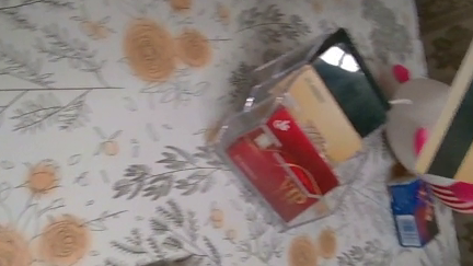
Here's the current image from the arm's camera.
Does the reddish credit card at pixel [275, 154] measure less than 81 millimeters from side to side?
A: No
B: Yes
B
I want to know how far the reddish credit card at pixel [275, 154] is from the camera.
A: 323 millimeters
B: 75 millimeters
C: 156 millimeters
A
